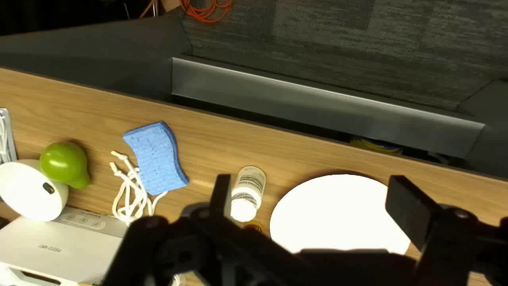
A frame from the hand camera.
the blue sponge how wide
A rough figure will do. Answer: About 0.07 metres
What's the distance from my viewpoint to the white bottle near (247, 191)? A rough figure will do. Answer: About 0.39 metres
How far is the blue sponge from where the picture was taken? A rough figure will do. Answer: About 0.45 metres
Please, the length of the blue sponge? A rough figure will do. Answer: About 0.11 metres
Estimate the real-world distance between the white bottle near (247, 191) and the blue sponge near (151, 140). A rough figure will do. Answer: About 0.17 metres
